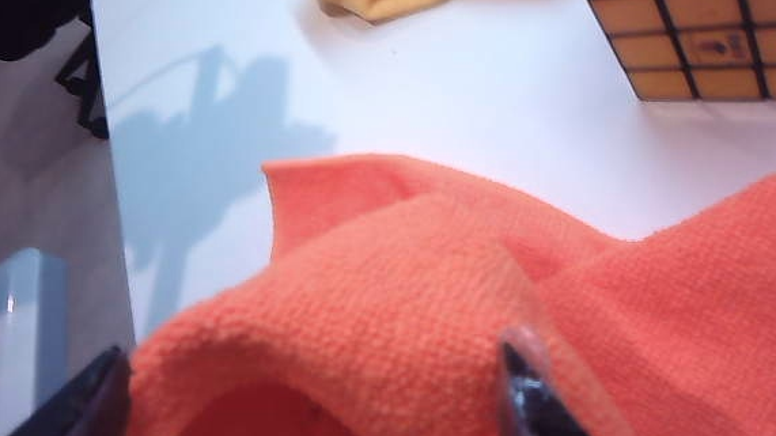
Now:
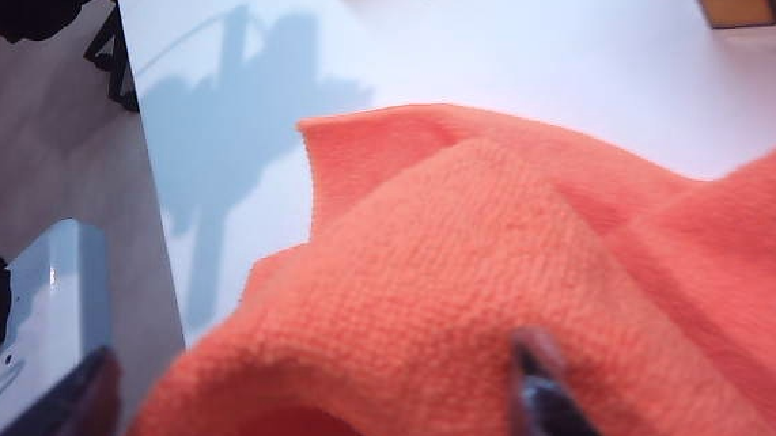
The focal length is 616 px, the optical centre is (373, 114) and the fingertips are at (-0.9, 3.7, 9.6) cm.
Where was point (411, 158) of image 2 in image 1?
[367, 204]
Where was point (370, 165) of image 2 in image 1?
[328, 209]
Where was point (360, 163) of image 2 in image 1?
[319, 207]
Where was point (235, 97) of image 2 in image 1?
[205, 135]
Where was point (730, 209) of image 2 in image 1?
[644, 271]
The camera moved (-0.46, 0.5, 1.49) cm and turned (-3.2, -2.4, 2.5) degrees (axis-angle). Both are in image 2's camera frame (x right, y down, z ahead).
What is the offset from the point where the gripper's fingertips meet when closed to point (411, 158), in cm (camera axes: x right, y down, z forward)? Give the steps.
Same point in image 1: (367, 204)
Lens distortion: small
Without the rotation = (367, 204) rotated by (3.2, 2.4, -2.5) degrees = (396, 169)
Disparity in x = 396 − 411 = -15 px
Pixels from centre = 396 − 373 = 23 px
Depth = (focal length × move right − pixels from centre × move ahead) ÷ disparity = (616 × (-0.46) − 23 × 1.49) ÷ (-15) = (-283.36 − 34.27) ÷ (-15) = -317.63 ÷ (-15) = 21.2 cm
Right of the camera = (x − centre x) × depth ÷ focal length = (411 − 373) × 21.2 ÷ 616 = 1.3 cm
Down from the camera = (y − centre y) × depth ÷ focal length = (158 − 114) × 21.2 ÷ 616 = 1.5 cm
Offset = (right, down, depth) − fingertips = (1.3, 1.5, 21.2) − (-0.9, 3.7, 9.6) = (2.2, -2.2, 11.6) cm
Would closing now pinch that exact spot? no
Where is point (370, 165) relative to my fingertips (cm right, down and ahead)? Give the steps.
Same point in image 1: (328, 209)
Lens distortion: small, but the parallax is too slight for a reliable depth
Depth ≈ 22.5 cm
Right of the camera = (x − centre x) × depth ÷ focal length = (370 − 373) × 22.5 ÷ 616 = -0.1 cm
Down from the camera = (y − centre y) × depth ÷ focal length = (165 − 114) × 22.5 ÷ 616 = 1.9 cm
Offset = (right, down, depth) − fingertips = (-0.1, 1.9, 22.5) − (-0.9, 3.7, 9.6) = (0.8, -1.8, 12.9) cm
Would closing now pinch that exact spot? no
